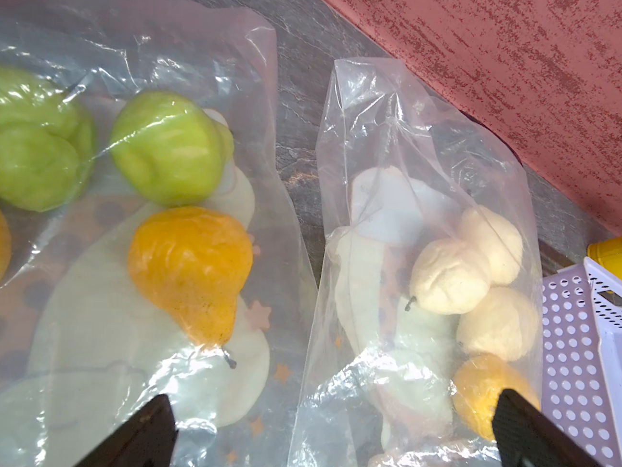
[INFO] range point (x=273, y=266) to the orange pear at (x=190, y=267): 0.094 m
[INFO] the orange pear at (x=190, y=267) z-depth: 0.198 m
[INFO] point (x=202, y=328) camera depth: 0.217 m
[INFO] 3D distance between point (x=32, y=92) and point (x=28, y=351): 0.135 m
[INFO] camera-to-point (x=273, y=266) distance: 0.284 m
